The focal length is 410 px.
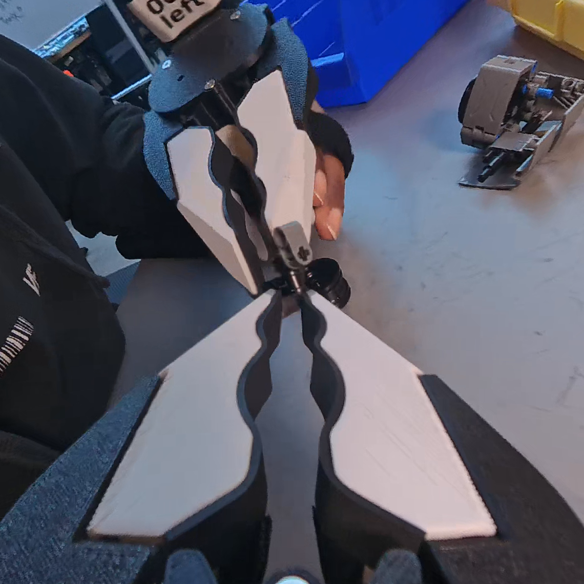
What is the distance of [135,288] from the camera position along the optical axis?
1.272ft

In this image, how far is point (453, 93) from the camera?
36.4 centimetres

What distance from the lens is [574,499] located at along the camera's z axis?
13.0cm

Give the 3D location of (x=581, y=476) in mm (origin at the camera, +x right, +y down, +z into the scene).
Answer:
(99, 64, 133)

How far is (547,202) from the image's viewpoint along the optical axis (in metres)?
0.230

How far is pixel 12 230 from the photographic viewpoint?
0.280 metres

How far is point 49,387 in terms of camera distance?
0.256 metres

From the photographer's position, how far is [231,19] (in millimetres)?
225

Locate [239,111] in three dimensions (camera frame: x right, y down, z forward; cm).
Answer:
(-2.4, -8.0, 20.0)

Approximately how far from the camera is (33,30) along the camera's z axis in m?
2.662

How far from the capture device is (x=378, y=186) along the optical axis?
0.319m

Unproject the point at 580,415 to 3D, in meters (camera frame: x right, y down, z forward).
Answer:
(0.107, 0.047, 0.147)
